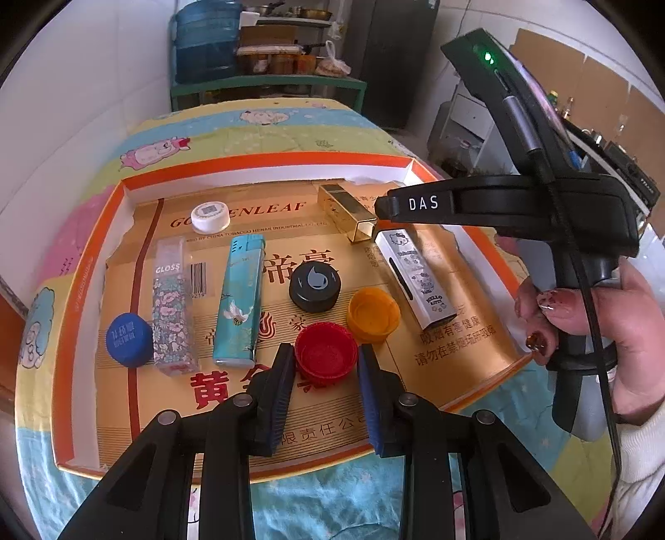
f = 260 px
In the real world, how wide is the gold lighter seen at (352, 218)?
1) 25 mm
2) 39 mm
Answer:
1)
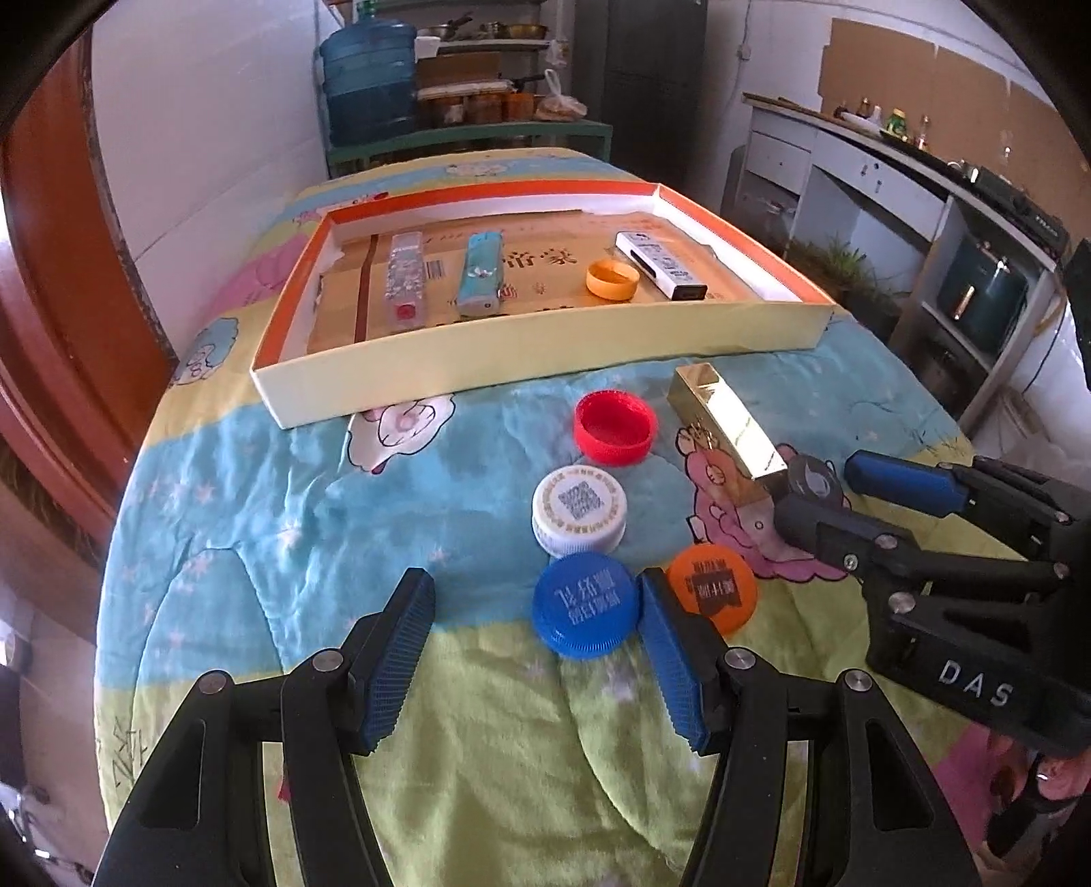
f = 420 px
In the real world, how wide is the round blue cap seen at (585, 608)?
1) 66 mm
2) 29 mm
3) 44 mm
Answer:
2)
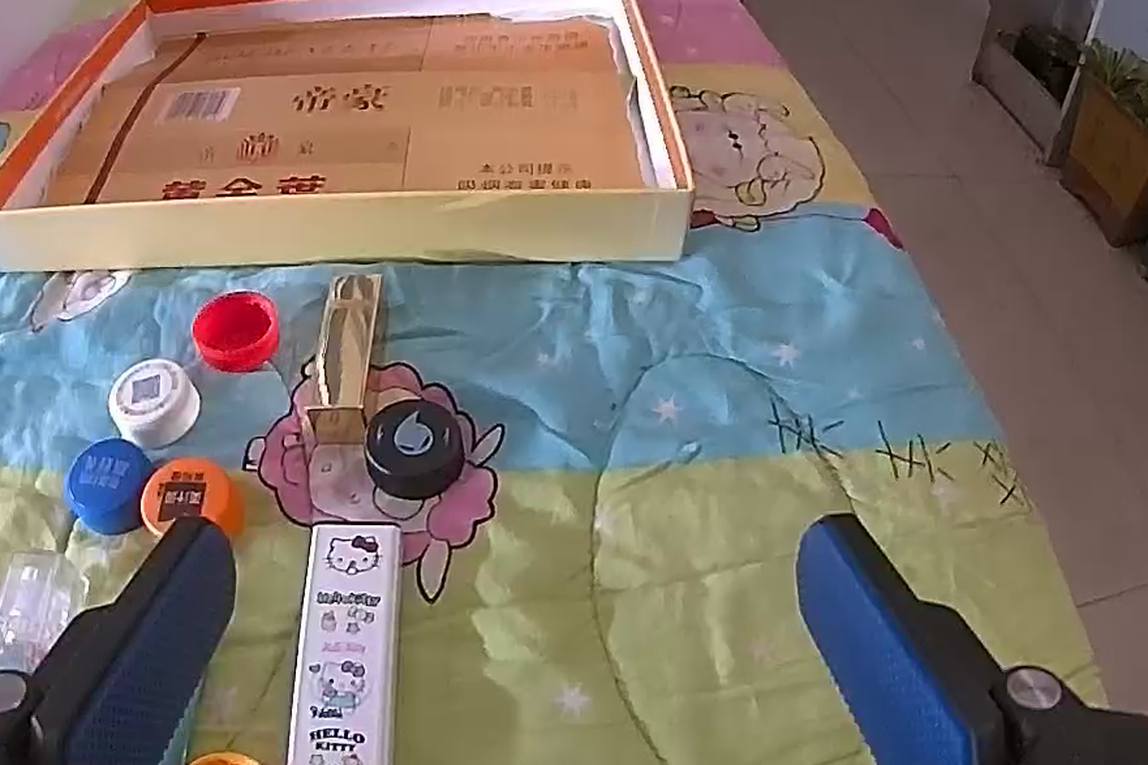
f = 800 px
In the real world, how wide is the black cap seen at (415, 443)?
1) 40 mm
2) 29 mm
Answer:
2)
